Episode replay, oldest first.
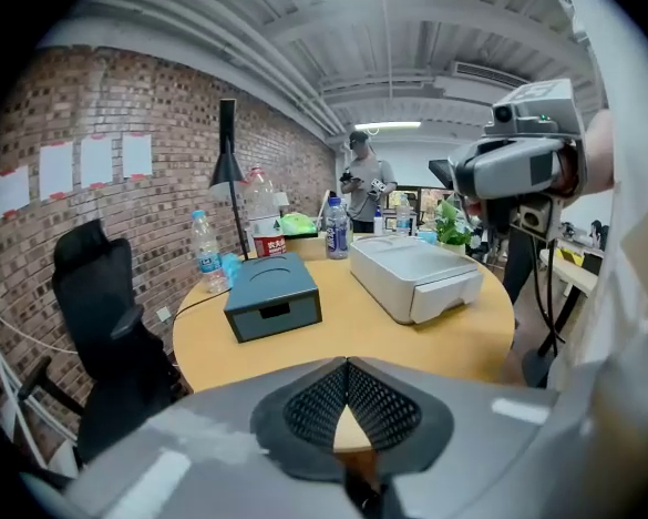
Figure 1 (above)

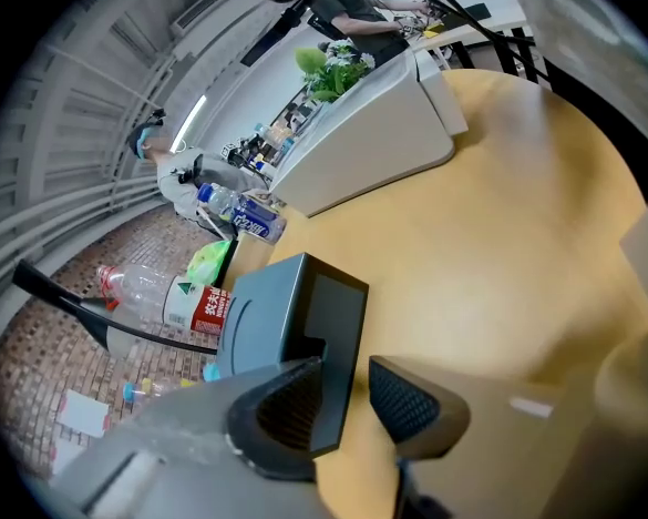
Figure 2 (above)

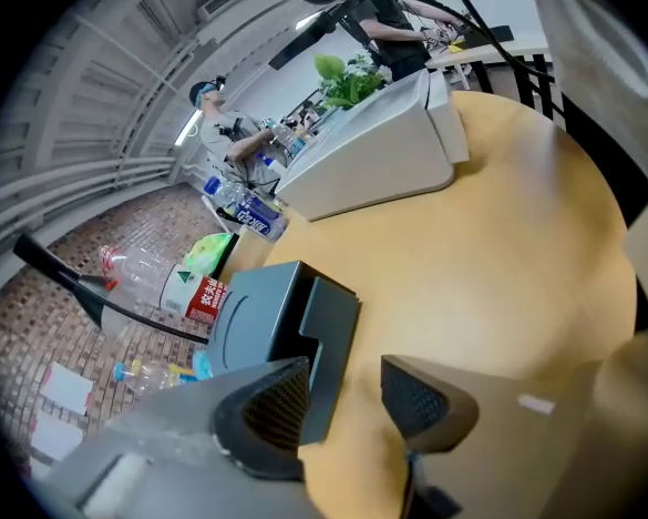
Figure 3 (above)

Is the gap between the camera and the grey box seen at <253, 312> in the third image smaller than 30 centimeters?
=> Yes.
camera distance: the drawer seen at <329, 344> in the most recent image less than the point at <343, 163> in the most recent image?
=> Yes.
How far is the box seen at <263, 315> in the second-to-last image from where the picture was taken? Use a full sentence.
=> The z-distance from the camera to the box seen at <263, 315> in the second-to-last image is 12.9 centimeters.
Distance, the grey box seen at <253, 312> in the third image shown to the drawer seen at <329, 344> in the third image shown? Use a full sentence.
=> distance from the grey box seen at <253, 312> in the third image shown to the drawer seen at <329, 344> in the third image shown is roughly 7.7 centimeters
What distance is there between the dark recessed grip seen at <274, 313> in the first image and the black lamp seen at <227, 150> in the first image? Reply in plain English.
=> Straight-line distance, the dark recessed grip seen at <274, 313> in the first image to the black lamp seen at <227, 150> in the first image: 47.0 centimeters.
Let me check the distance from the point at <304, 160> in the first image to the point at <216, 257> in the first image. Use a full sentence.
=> The segment joining the point at <304, 160> in the first image and the point at <216, 257> in the first image has a length of 269.4 centimeters.
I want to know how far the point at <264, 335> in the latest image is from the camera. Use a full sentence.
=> The picture puts the point at <264, 335> in the latest image at a depth of 11.1 centimeters.
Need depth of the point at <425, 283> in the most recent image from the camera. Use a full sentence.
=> The camera sees the point at <425, 283> in the most recent image at a depth of 10.5 centimeters.
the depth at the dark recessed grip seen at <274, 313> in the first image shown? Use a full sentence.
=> The dark recessed grip seen at <274, 313> in the first image shown is at a depth of 24.8 centimeters.
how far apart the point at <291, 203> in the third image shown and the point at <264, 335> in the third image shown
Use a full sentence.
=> The straight-line distance between the point at <291, 203> in the third image shown and the point at <264, 335> in the third image shown is 20.1 centimeters.
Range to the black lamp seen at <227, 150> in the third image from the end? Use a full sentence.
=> The depth of the black lamp seen at <227, 150> in the third image from the end is 40.4 centimeters.
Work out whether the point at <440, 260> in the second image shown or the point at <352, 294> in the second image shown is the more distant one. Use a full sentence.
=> Between the point at <440, 260> in the second image shown and the point at <352, 294> in the second image shown, the more distant from the lens is the point at <352, 294> in the second image shown.
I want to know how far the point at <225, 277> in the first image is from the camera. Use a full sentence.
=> Seen from the camera, the point at <225, 277> in the first image lies at a depth of 42.2 centimeters.
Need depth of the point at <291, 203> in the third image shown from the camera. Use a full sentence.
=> The estimated depth of the point at <291, 203> in the third image shown from the camera is 25.4 centimeters.
